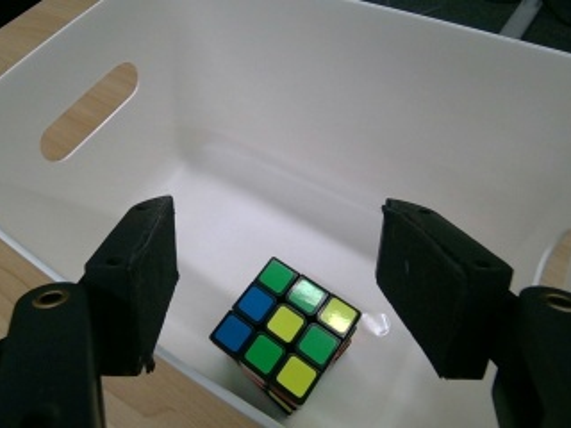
Would the small colour-tiled puzzle cube go between two walls 5 inches apart? Yes.
which is deeper the white bin or the small colour-tiled puzzle cube white bin
Judging from the image, how far is the white bin at (x=316, y=107) from the small colour-tiled puzzle cube at (x=286, y=327)? Give it in inches. 5.5
